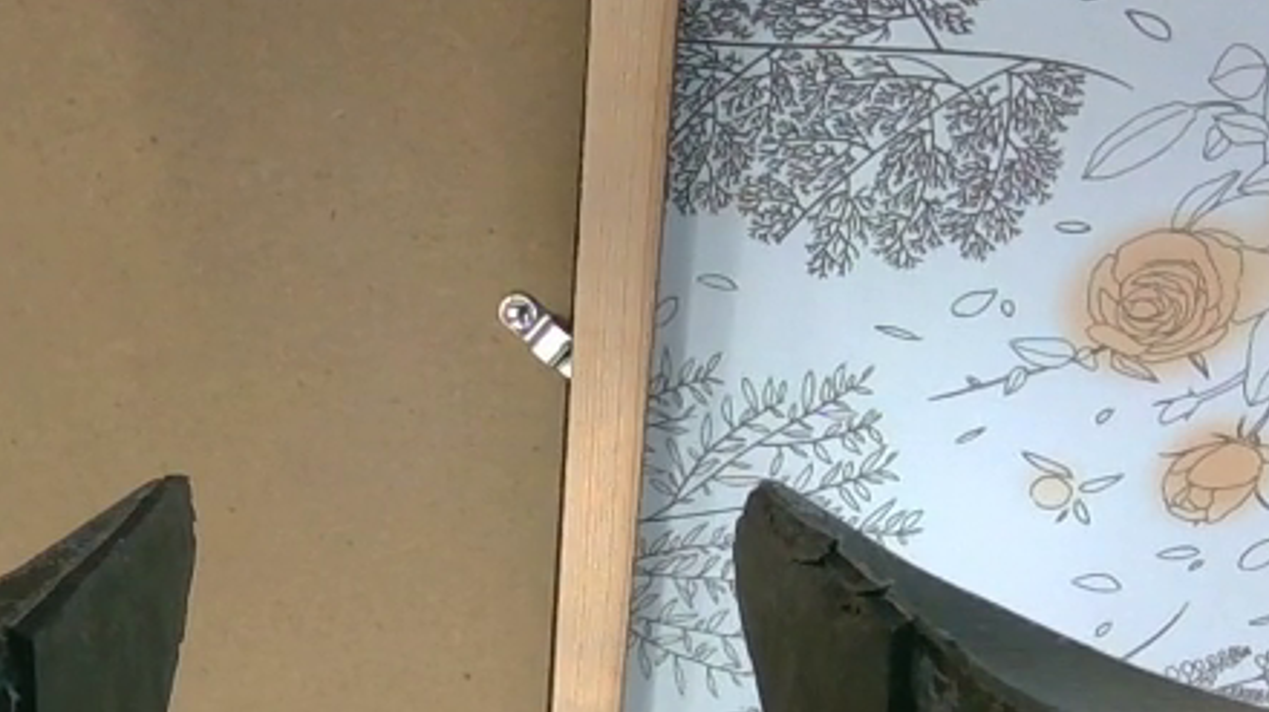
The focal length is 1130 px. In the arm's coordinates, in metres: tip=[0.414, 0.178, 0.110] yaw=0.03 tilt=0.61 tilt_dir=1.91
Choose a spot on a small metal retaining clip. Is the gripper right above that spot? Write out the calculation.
Small metal retaining clip: at (540, 332)
Going straight down, the gripper lands at: (557, 326)
Error right in the picture ≈ -0.004 m
Error up in the picture ≈ -0.002 m
Picture right, in the arm's axes = (cos(yaw), sin(yaw)) = (cos(0.03), sin(0.03)) = (1.000, 0.030)
Picture up, in the arm's axes = (-sin(yaw), cos(yaw)) = (-0.030, 1.000)
Move = error right × picture right + error up × picture up = -0.004 × (1.000, 0.030) + (-0.002) × (-0.030, 1.000) = (-0.004, -0.002) m
Target = tip + move = (0.414, 0.178) + (-0.004, -0.002) = (0.410, 0.176) m
Length of the move = √((-0.004)² + (-0.002)²) = 0.004 m
Lined up (within 0.02 m)? 0.004 < 0.02, so yes
